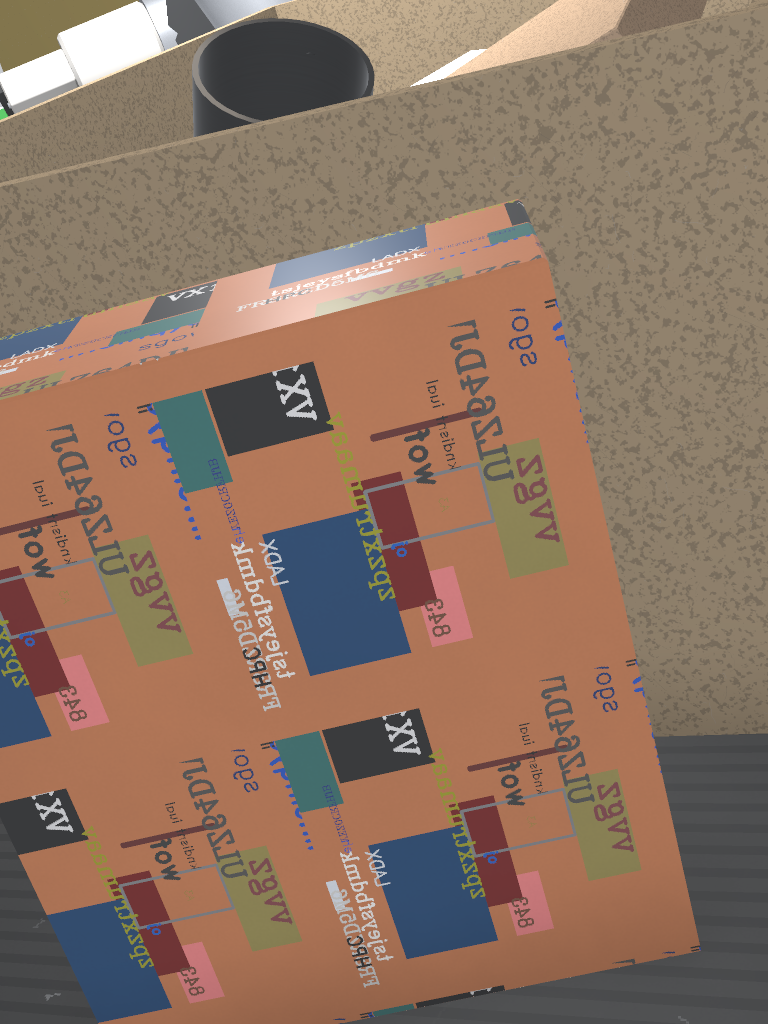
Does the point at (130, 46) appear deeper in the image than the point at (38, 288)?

yes

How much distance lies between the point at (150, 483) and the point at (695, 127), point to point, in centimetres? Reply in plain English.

They're about 17.1cm apart.

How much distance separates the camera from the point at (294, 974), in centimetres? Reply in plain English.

I'd say 36.2cm.

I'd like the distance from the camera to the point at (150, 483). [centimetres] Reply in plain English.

Somewhere near 30.2cm.

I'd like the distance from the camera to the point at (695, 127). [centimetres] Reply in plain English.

The depth is 35.2cm.

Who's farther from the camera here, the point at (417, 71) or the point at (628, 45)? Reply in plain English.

That would be the point at (417, 71).

